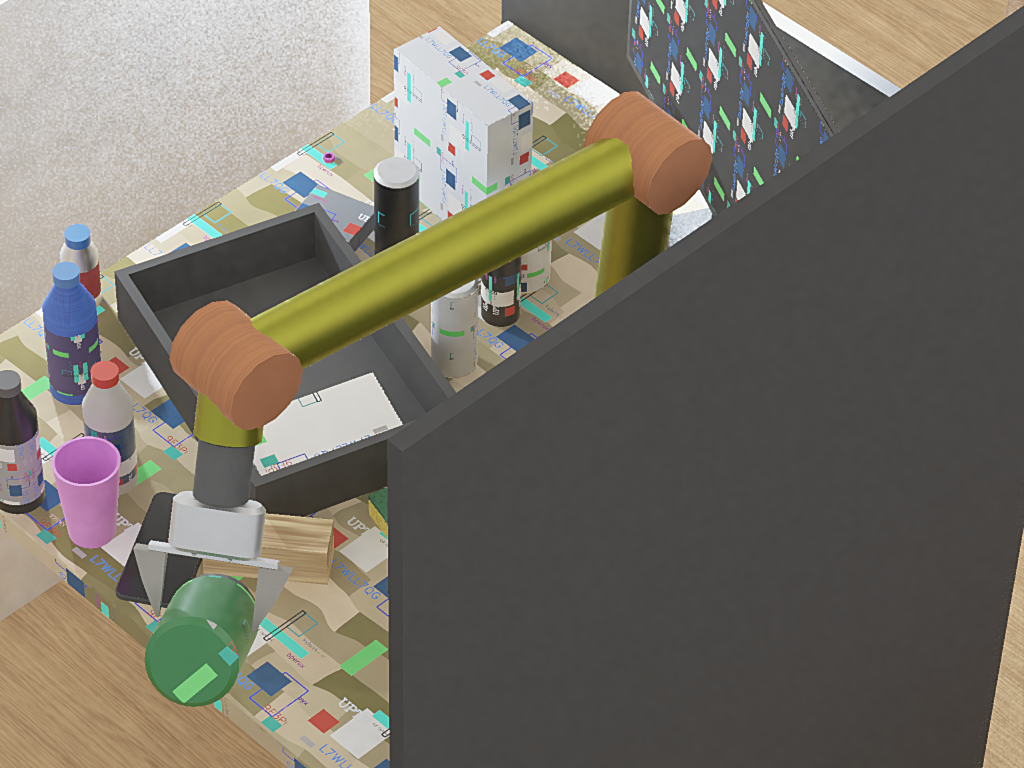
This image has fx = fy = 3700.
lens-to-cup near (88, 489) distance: 3.95 m
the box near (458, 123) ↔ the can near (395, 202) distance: 0.12 m
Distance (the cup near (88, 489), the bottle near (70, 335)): 0.23 m
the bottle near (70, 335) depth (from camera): 4.11 m
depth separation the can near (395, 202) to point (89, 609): 0.81 m
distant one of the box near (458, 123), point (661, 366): the box near (458, 123)
